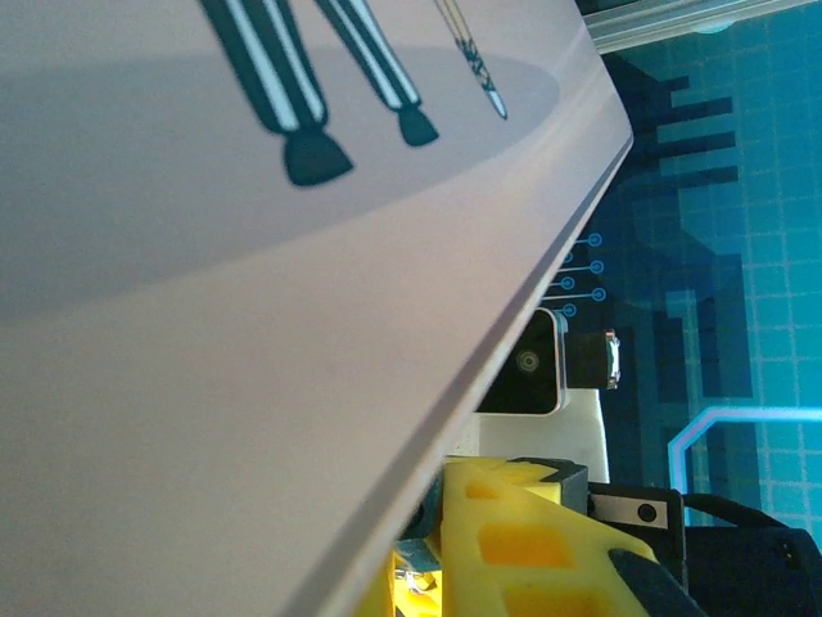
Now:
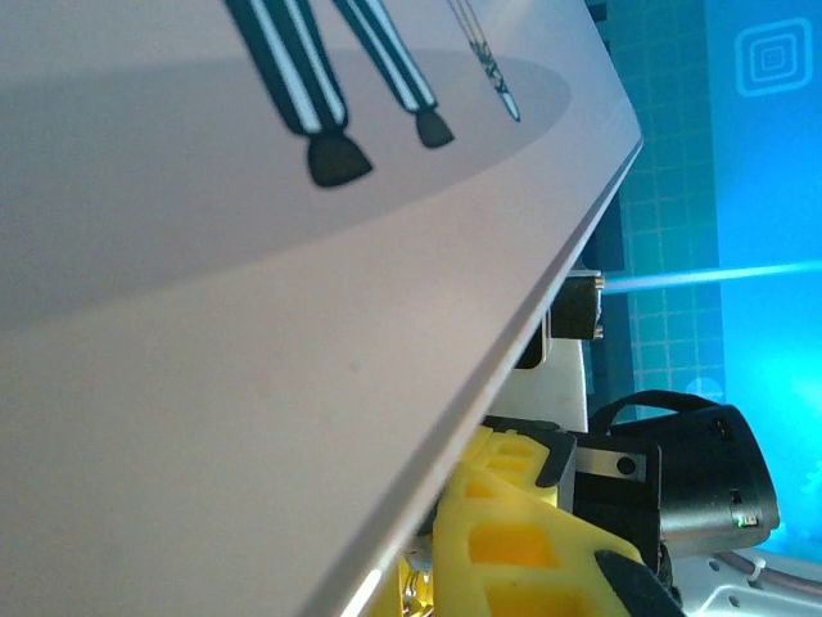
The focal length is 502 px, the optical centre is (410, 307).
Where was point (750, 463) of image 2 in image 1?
moved
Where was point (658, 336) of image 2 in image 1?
[794, 476]
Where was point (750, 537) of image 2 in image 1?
out of view
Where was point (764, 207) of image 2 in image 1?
out of view
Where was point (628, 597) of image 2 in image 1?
on the gripper
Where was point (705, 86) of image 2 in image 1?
out of view
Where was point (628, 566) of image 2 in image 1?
on the gripper
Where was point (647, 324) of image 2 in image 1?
[781, 461]
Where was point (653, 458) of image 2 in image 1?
moved
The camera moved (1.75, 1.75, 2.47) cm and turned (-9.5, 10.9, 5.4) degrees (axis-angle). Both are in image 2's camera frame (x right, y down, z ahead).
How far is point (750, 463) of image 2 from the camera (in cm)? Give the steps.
In image 1: it moved, so can't triangulate
Depth ≈ 21.0 cm
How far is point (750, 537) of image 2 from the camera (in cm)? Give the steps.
In image 1: out of view, so can't triangulate
Depth ≈ 21.4 cm
